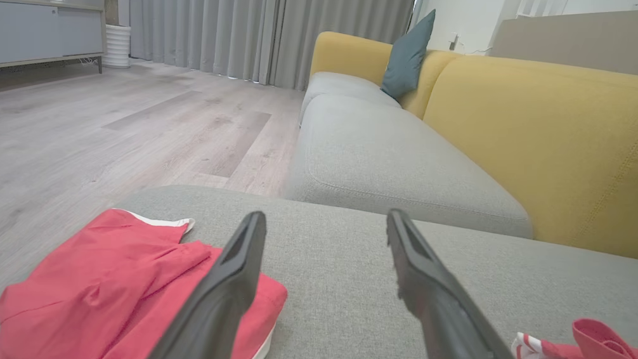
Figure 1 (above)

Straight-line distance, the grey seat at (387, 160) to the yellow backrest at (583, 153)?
~41.6cm
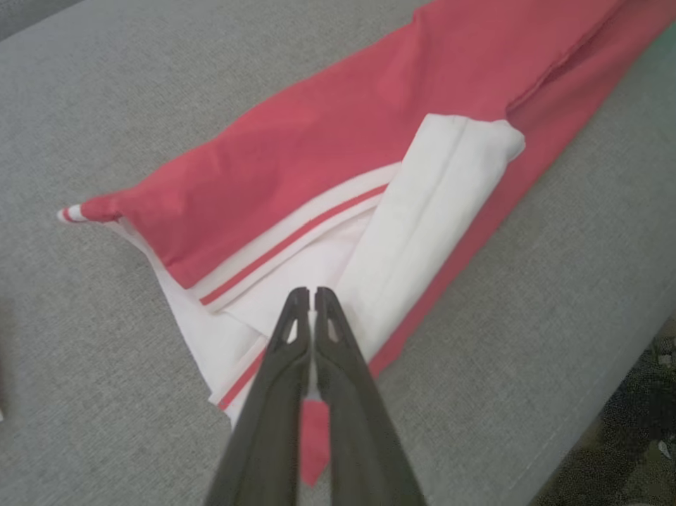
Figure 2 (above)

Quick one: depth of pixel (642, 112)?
~24.5cm
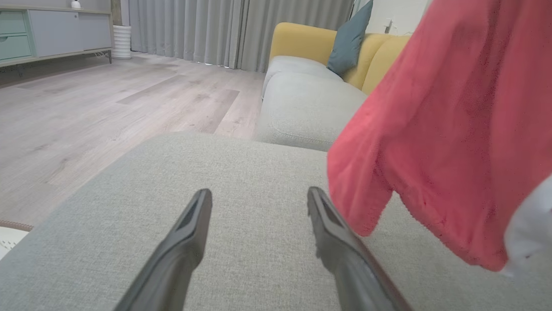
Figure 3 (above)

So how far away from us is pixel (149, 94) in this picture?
~185.8cm
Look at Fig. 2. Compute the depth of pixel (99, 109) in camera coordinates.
~20.9cm
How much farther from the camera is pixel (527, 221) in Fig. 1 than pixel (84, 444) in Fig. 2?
56.4cm
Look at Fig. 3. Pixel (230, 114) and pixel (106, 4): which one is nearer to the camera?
pixel (230, 114)
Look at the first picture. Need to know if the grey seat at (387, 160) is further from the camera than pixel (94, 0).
nope
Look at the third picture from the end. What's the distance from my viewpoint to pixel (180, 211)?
~39.6cm
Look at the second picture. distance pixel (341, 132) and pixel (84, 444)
~18.5cm
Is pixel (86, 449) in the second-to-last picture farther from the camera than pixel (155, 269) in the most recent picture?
yep
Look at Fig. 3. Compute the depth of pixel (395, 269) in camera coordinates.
~25.4cm
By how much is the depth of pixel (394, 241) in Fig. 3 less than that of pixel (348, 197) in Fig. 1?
34.4cm
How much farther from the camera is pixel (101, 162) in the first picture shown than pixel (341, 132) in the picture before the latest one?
104.4cm
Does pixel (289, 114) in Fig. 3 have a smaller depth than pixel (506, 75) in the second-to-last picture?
nope
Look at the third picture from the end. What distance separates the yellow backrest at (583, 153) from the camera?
~64.3cm
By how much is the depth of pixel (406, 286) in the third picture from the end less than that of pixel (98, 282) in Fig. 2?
8.0cm
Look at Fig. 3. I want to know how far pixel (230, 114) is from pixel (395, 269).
~163.9cm
